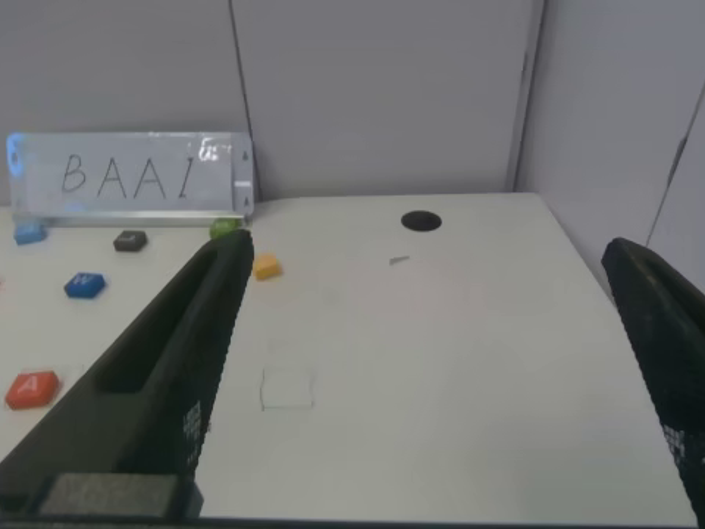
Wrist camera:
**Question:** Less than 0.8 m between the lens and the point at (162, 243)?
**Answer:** yep

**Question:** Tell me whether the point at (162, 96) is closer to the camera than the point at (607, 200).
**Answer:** nope

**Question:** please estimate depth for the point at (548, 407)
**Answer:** 0.417 m

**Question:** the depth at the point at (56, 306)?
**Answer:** 0.566 m

